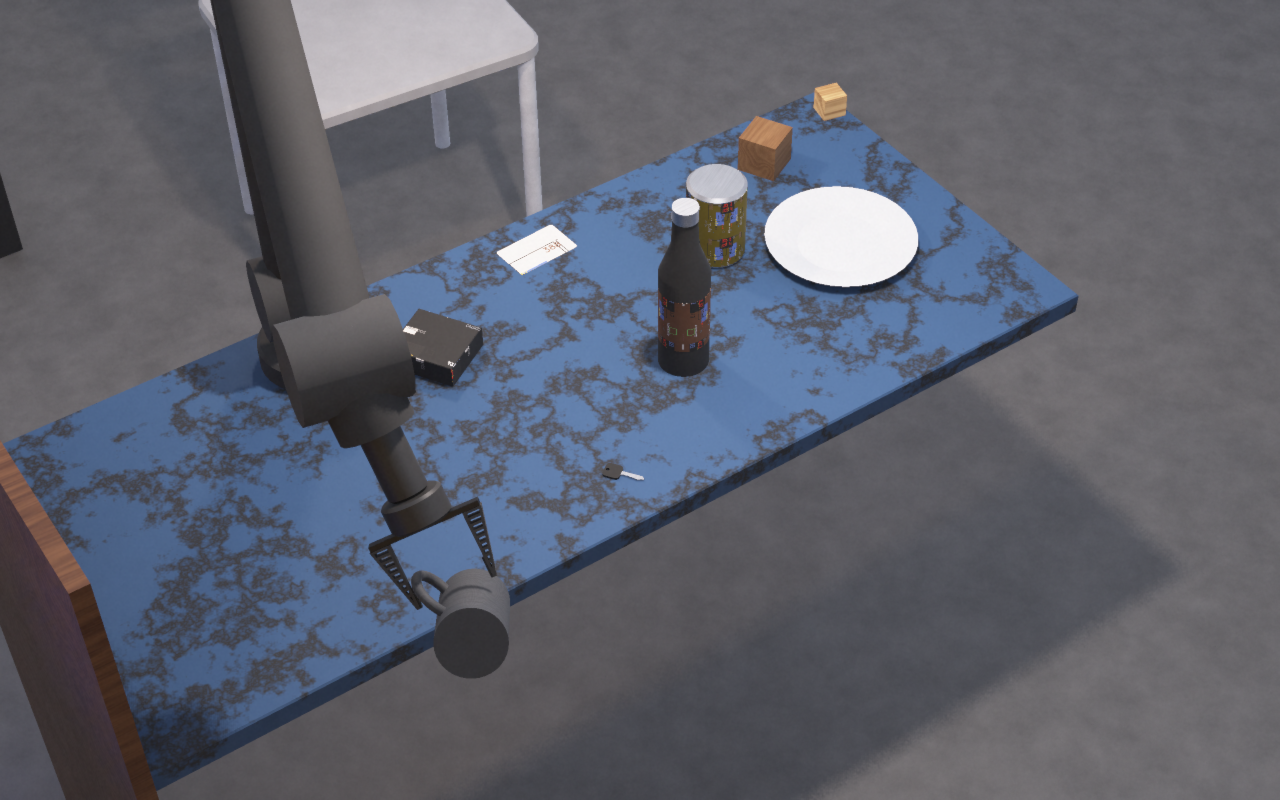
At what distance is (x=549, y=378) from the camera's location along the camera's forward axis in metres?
2.304

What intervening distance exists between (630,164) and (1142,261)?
3.070 feet

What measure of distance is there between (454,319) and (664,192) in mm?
368

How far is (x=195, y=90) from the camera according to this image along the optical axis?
3825 millimetres

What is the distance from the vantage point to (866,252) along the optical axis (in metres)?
2.451

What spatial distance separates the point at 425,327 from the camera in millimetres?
2323

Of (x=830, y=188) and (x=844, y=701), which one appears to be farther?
(x=844, y=701)

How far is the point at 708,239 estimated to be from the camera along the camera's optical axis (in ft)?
7.879

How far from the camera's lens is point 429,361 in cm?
228.3

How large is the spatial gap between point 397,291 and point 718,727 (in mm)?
801

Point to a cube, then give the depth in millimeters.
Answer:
(764, 148), 2527 millimeters

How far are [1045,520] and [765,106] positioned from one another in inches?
43.98

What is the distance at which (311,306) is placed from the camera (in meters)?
1.770

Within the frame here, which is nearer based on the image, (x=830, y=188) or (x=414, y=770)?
(x=830, y=188)

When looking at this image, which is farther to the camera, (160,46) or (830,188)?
(160,46)

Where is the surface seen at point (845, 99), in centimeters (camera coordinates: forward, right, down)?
(263.4, 27.3, -39.9)

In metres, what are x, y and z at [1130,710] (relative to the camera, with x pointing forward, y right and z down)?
(2.788, 0.690, 0.437)

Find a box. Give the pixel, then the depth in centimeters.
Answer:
[441,346], 230.0 centimeters

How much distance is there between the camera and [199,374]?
2312 millimetres
